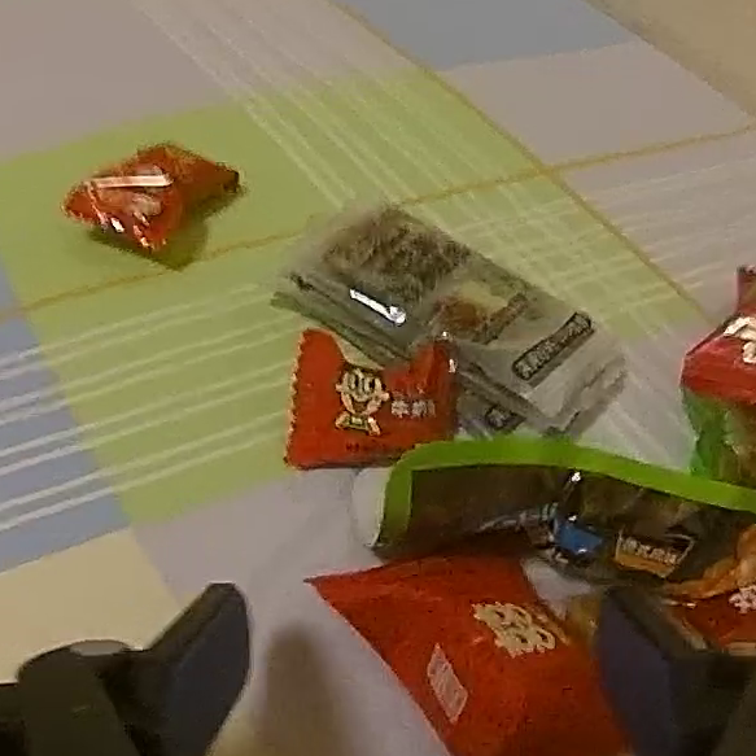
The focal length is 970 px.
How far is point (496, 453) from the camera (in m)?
0.18
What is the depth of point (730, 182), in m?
0.34
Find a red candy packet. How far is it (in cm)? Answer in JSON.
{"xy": [507, 686], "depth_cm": 16.0}
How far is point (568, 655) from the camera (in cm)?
16.8
